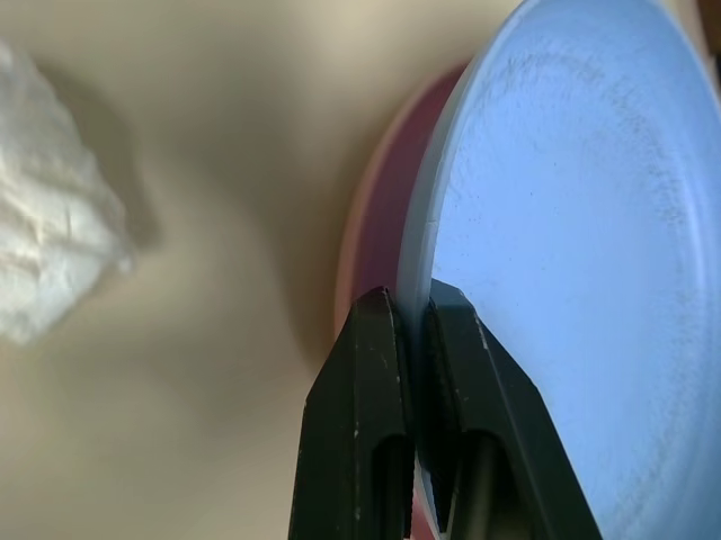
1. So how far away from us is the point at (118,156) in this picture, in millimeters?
111 millimeters
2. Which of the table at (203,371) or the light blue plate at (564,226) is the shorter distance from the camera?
the table
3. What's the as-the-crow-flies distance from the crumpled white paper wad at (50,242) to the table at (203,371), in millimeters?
50 millimeters
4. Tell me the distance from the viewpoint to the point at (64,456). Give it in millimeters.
100 millimeters
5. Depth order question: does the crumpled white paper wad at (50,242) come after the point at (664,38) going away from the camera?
no
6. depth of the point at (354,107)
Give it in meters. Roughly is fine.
0.16 meters
